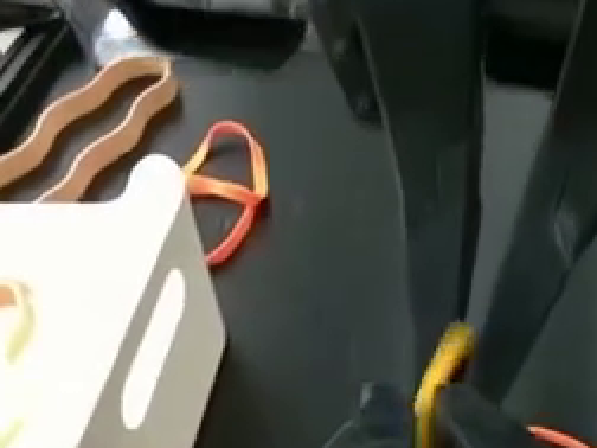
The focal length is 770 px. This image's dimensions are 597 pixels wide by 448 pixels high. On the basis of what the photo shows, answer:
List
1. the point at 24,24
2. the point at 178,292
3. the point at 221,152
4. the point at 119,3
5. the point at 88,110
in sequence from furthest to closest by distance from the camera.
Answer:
the point at 24,24 → the point at 88,110 → the point at 221,152 → the point at 178,292 → the point at 119,3

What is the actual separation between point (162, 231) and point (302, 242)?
10.7 cm

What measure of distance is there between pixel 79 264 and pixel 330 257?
10.7 centimetres

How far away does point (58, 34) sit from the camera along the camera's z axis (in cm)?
51.8

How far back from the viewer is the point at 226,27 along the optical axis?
0.611 feet

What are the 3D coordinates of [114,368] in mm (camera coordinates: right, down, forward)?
(-52, 42, 222)

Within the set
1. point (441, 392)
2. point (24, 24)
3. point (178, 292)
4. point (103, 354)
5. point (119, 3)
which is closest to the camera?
point (441, 392)

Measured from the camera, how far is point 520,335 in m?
0.123

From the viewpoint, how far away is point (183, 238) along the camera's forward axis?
0.271 metres

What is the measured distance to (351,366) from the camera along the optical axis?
0.299 m

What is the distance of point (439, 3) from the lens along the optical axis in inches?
4.99

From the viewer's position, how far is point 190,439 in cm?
28.5

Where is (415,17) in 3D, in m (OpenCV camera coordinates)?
(0.020, -0.034, 0.129)

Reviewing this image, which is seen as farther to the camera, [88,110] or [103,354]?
[88,110]

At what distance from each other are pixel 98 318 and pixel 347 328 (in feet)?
0.359

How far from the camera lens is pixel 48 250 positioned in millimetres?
325

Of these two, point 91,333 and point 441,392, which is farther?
point 91,333

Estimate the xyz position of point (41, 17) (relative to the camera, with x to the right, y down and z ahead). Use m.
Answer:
(-0.162, -0.130, 0.509)

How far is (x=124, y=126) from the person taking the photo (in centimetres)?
42.6

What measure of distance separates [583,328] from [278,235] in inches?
5.64

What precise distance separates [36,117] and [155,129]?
87 mm

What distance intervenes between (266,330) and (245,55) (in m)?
0.156
